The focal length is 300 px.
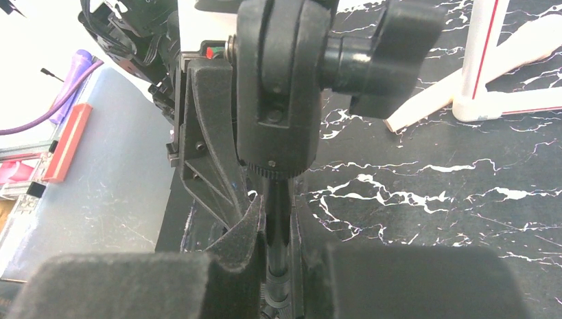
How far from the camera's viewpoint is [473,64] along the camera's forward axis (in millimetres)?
293

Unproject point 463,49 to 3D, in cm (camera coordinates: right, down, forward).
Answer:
(26.6, -15.9, 42.8)

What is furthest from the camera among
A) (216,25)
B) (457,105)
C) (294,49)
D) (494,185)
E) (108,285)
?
(457,105)

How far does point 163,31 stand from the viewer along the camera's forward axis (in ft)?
0.71

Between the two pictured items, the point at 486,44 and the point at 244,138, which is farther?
the point at 486,44

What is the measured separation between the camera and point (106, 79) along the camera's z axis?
80.2 cm

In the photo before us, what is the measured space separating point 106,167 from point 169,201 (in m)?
0.22

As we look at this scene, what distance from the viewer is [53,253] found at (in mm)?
571

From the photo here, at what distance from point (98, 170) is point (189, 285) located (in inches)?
28.06

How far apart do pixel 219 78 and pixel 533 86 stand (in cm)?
40.9

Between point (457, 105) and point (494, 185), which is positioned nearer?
point (494, 185)

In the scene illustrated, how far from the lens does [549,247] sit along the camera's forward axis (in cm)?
29.1

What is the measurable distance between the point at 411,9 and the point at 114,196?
2.058 feet

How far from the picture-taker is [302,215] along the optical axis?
110 mm

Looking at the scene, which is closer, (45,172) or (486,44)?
(486,44)

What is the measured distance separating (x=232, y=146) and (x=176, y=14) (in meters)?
0.10

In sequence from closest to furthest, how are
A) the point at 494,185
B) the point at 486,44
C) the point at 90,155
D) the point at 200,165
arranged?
the point at 200,165 < the point at 486,44 < the point at 494,185 < the point at 90,155

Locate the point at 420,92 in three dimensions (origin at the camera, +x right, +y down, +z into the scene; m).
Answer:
(0.189, -0.090, 0.398)

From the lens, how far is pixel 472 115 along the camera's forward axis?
358mm

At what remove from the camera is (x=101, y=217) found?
56.5 centimetres

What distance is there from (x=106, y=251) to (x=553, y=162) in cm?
65.9

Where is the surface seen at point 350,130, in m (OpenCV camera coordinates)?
(0.104, -0.042, 0.440)

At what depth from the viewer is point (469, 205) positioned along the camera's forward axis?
33.6 cm
